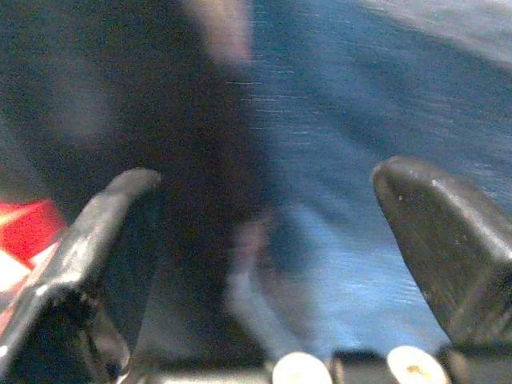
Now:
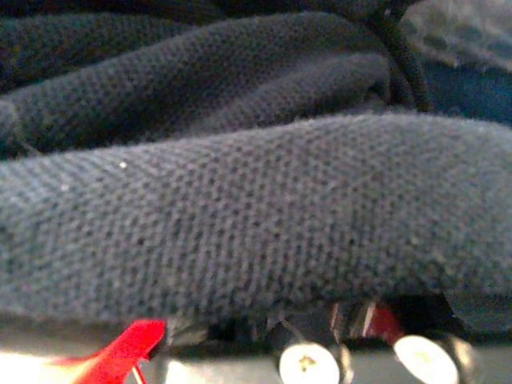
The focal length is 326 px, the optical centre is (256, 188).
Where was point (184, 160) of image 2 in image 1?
out of view
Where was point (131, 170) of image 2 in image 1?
out of view
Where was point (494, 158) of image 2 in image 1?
out of view
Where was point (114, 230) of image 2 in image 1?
out of view
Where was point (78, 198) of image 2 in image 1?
out of view
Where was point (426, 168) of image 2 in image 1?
out of view
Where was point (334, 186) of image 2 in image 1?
out of view
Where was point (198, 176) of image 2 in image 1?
out of view
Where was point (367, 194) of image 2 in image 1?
out of view
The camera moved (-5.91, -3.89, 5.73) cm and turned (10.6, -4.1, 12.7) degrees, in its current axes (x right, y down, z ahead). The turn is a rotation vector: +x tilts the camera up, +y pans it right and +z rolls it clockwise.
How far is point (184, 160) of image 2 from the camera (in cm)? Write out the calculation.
In image 1: out of view, so can't triangulate
Estimated depth ≈ 5.9 cm
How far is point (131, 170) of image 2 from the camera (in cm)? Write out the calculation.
In image 1: out of view, so can't triangulate
Estimated depth ≈ 6.0 cm
